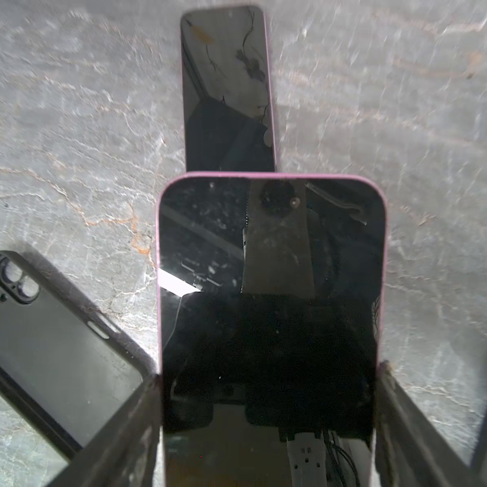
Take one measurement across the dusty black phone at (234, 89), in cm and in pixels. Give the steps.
Real span ≈ 7.0 cm
Opposite edges: (182, 91), (269, 88)
Apparent span = √((269 - 182)² + (91 - 88)²) = 87 px
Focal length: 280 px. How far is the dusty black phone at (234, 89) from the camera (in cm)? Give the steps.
Depth = focal length · real span / apparent span = 280 · 7.0 / 87 = 22.5 cm
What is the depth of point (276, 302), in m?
0.084
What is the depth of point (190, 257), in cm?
8.4
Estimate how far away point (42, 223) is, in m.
0.218
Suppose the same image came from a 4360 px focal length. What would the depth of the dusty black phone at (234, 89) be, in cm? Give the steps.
Depth = focal length · real span / apparent span = 4360 · 7.0 / 87 = 350.8 cm
